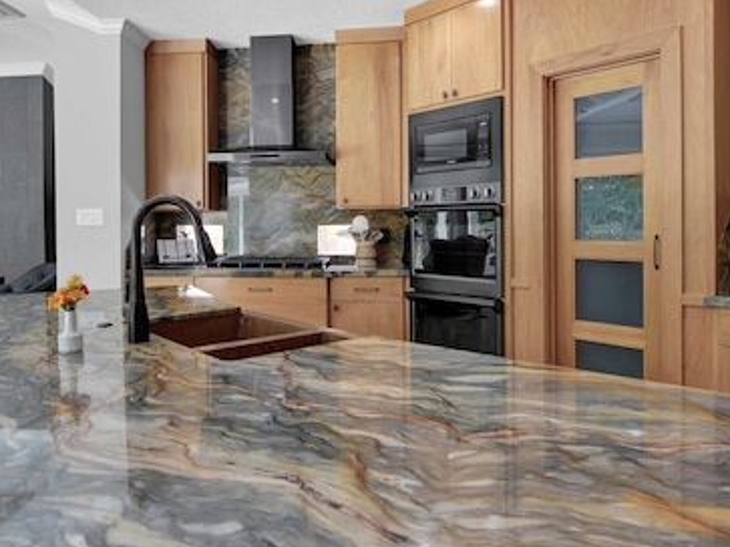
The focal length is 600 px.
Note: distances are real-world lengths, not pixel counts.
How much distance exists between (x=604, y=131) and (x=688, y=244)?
2.15 feet

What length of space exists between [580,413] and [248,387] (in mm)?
587

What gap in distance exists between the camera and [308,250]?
448 cm

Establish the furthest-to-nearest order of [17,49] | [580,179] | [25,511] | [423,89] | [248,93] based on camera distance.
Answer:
[17,49]
[248,93]
[423,89]
[580,179]
[25,511]

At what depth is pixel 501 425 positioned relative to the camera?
96 centimetres

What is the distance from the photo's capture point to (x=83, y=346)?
1.50 meters

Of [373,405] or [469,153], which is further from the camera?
[469,153]

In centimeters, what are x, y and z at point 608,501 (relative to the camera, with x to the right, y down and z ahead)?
(27, 25, 71)

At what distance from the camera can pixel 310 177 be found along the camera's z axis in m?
4.47

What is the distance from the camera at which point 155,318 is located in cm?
196

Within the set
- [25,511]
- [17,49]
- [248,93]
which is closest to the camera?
[25,511]

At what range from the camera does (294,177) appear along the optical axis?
14.7ft

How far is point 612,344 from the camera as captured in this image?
295 centimetres

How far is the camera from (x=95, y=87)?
3839 mm

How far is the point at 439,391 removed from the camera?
3.76 ft

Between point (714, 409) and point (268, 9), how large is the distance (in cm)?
337

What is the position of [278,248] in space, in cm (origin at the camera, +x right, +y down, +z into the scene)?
(-67, -20, 450)

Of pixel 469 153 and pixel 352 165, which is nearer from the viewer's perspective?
pixel 469 153

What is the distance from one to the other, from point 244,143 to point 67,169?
1.28m

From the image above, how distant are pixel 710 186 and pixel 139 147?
3466mm

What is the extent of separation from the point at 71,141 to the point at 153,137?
57 cm

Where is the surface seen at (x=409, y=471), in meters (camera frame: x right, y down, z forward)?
(0.05, 0.25, 0.78)

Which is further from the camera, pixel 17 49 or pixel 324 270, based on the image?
pixel 17 49
